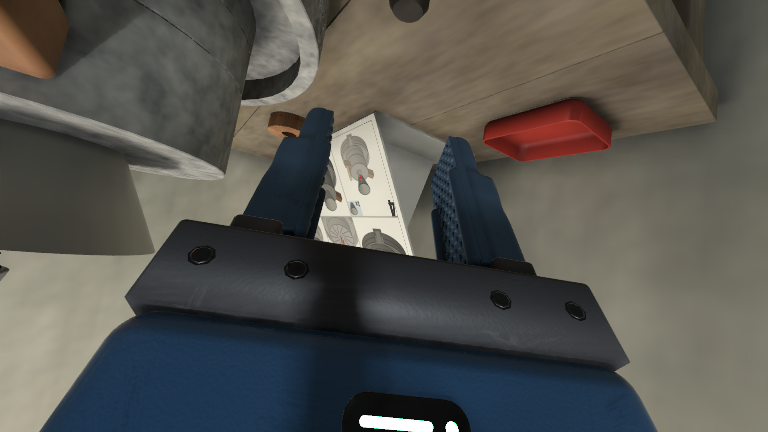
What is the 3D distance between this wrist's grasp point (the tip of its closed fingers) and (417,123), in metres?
0.28

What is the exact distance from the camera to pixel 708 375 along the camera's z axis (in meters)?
0.28

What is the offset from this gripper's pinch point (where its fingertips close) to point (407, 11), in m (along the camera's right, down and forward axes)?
(0.011, -0.069, 0.005)

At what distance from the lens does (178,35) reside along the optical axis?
0.15 m

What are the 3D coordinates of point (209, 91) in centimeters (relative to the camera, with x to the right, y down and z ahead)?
(-9.3, -6.7, 16.7)

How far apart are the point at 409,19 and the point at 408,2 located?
0.01m

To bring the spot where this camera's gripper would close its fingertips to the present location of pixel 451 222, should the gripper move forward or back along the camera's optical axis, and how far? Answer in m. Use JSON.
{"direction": "back", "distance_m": 0.032}

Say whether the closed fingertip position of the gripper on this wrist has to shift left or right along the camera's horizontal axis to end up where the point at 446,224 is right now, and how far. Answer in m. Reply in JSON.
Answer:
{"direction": "right", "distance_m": 0.024}

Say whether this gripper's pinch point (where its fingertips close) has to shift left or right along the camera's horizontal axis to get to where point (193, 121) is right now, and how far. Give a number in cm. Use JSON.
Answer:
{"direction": "left", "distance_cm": 9.8}

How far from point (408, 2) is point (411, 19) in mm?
11

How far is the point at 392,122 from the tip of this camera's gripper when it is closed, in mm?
284

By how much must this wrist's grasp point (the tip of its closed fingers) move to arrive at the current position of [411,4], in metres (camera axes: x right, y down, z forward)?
(0.012, -0.069, 0.000)

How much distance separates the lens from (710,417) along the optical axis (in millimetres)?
275

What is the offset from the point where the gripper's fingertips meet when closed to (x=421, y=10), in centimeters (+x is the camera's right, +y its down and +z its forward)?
(1.7, -6.8, 0.2)

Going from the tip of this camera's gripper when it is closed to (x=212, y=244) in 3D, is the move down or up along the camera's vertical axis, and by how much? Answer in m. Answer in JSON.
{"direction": "down", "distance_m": 0.038}

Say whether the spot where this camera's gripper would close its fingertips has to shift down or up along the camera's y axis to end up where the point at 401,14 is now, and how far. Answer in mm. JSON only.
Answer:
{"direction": "up", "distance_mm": 69}

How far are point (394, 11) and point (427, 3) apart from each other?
0.054ft

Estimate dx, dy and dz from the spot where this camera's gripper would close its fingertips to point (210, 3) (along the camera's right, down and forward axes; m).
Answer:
(-0.089, -0.076, 0.009)

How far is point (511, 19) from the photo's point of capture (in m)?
0.22

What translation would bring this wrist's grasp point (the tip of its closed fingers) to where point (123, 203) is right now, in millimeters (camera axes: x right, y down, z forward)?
(-145, 25, 23)
